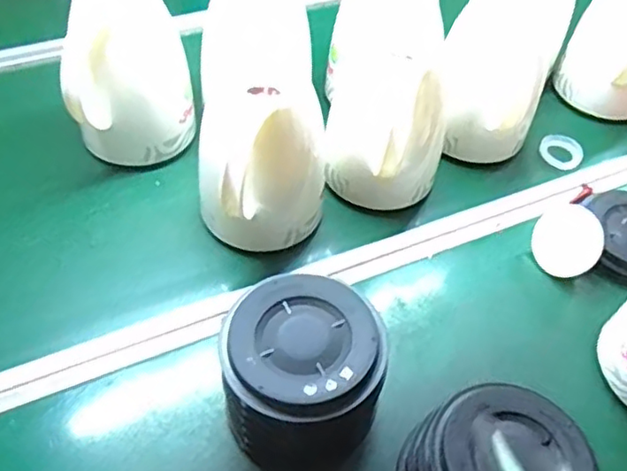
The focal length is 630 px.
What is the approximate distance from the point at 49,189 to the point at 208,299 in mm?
253

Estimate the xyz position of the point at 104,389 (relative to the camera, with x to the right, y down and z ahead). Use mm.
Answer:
(-216, 160, 642)

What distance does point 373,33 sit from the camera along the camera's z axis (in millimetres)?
846

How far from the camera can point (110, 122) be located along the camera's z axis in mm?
763

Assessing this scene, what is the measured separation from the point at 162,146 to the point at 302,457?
17.34 inches

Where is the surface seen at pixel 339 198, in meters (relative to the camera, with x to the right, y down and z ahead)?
(0.033, -0.047, 0.808)

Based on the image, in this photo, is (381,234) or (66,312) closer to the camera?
(66,312)

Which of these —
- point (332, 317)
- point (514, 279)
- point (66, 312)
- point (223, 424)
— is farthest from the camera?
point (514, 279)

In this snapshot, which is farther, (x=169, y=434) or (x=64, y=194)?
(x=64, y=194)

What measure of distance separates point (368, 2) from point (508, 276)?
1.339 feet

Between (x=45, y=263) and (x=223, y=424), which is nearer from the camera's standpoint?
(x=223, y=424)

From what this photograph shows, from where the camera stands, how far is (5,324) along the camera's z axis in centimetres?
67.5

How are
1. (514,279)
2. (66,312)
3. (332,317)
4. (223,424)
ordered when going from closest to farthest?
(332,317) → (223,424) → (66,312) → (514,279)

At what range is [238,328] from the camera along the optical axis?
1.785ft

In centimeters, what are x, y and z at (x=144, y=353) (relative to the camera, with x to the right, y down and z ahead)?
(-18.4, 12.9, 67.9)

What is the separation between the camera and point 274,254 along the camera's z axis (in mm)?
778

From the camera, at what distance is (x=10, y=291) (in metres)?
0.697

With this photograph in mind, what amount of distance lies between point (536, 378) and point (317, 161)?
0.347 meters

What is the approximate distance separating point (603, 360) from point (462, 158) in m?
0.332

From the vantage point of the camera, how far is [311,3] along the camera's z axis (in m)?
0.873

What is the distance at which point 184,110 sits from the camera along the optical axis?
818 millimetres

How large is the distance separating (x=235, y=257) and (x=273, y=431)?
23.3 cm

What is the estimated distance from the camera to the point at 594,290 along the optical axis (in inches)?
30.23
